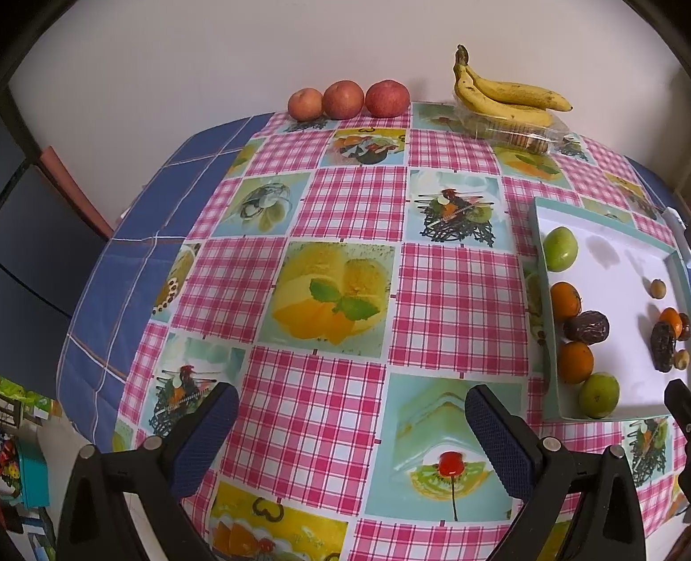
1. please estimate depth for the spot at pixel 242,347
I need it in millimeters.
About 235 mm.
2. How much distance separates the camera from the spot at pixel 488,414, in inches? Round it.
About 3 in.
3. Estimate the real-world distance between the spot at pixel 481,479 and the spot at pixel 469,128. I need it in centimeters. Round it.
About 43 cm.
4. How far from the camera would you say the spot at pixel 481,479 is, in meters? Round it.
About 0.14 m.
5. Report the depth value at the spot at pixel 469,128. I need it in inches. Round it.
About 13 in.
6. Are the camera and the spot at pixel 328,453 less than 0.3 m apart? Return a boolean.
True
